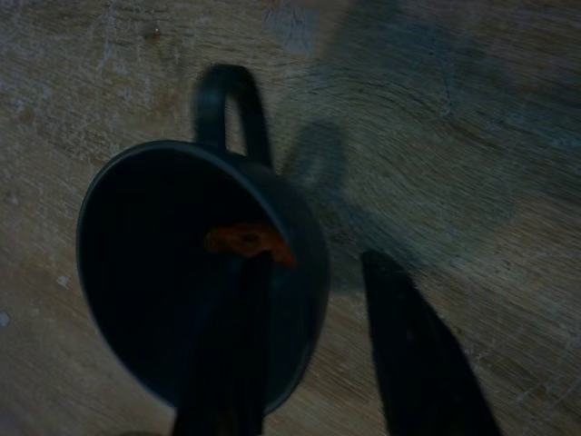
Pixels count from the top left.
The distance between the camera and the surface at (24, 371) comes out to 0.313 m.
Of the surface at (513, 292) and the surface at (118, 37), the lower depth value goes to the surface at (513, 292).
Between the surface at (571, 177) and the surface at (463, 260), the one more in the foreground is the surface at (571, 177).
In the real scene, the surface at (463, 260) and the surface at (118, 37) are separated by 0.209 m, point to point.
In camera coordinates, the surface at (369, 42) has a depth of 0.146 m.
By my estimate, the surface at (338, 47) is 0.152 m from the camera.
